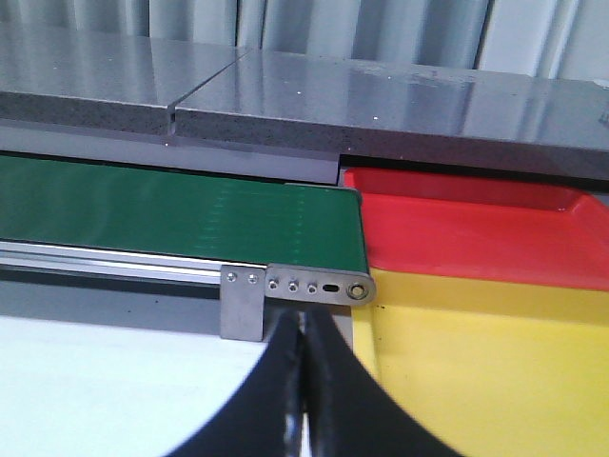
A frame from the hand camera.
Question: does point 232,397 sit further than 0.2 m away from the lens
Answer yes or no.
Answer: no

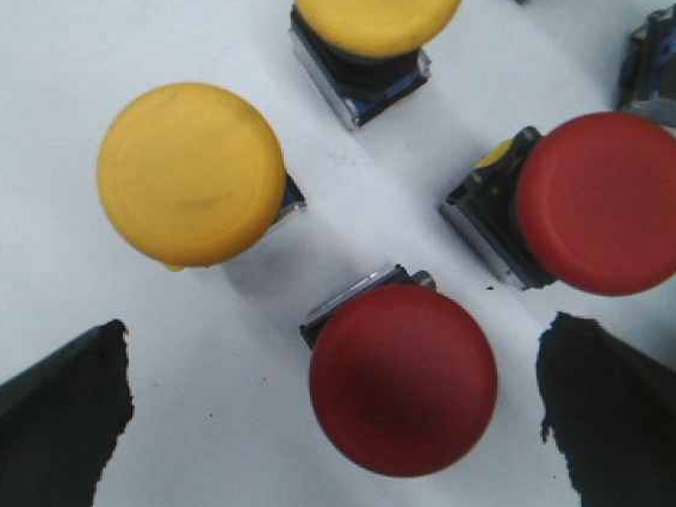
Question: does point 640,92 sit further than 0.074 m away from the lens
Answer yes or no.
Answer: yes

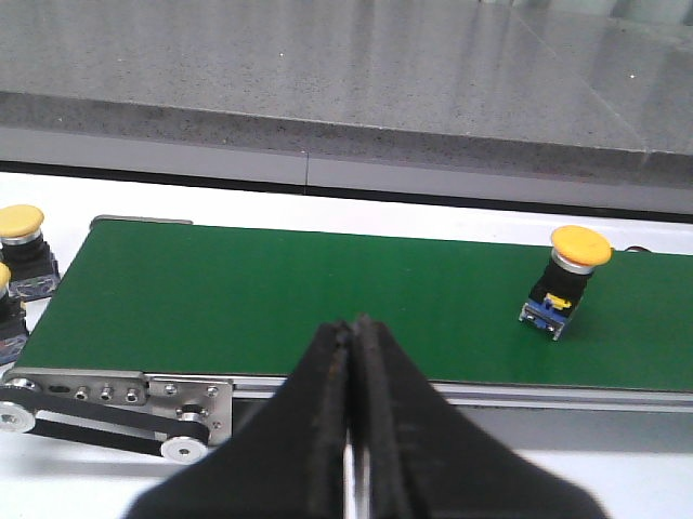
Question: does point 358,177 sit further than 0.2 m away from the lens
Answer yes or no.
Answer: yes

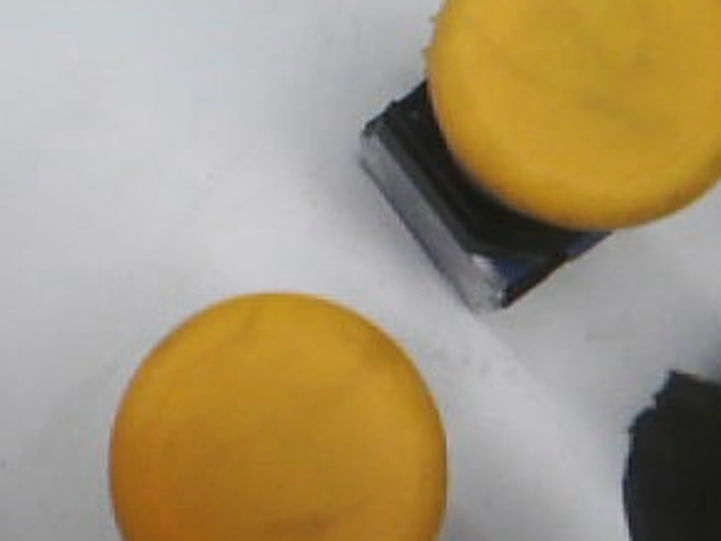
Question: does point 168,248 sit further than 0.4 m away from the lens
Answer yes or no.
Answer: no

